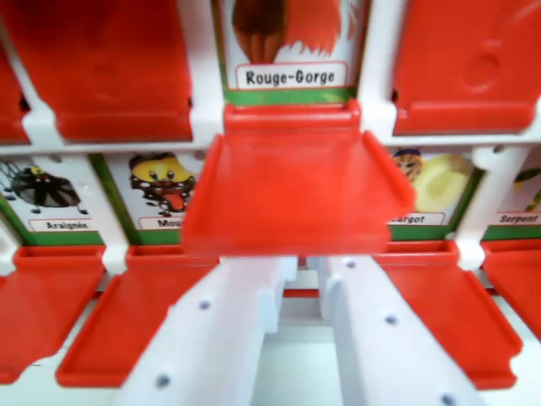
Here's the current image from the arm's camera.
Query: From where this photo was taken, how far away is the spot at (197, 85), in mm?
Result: Approx. 54 millimetres.
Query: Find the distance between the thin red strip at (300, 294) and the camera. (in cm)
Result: Approx. 9.0 centimetres.
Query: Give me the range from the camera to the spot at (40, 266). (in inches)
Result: Approx. 3.2 inches.
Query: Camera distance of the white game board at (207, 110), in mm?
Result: Approx. 56 millimetres.
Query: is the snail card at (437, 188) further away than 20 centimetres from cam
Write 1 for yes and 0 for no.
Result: 0
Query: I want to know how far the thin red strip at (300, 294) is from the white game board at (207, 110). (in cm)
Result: Approx. 6.2 centimetres.
